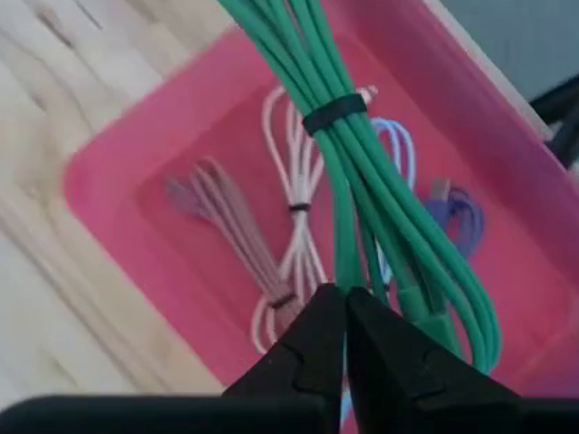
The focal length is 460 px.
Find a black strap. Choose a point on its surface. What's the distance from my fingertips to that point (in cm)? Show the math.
Where the fingertips would meet: pixel (345, 305), depth ≈ 10.9 cm
Black strap: pixel (348, 105), depth ≈ 10.9 cm
Forward = object depth - fingertip depth = 10.9 - 10.9 = 0.0 cm
Right of the fingertips ≈ 0.1 cm
Down from the fingertips ≈ -4.8 cm
Distance = √(forward² + right² + down²) = √(0.0² + 0.1² + (-4.8)²) = 4.8 cm
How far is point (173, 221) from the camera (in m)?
0.27
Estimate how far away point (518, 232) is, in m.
0.28
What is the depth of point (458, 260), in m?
0.11
